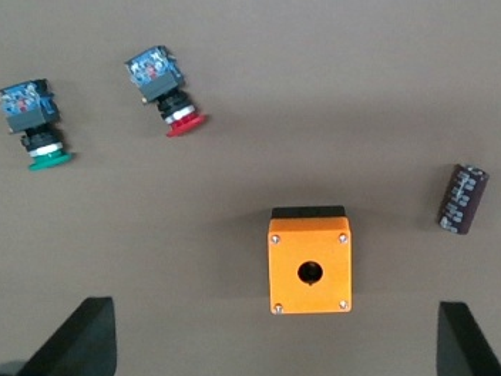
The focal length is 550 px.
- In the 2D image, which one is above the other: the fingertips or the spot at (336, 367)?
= the fingertips
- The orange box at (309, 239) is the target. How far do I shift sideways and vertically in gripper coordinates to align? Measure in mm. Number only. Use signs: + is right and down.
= +6, +84
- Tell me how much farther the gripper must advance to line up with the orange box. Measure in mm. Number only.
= 306
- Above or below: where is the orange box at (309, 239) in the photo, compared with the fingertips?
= above
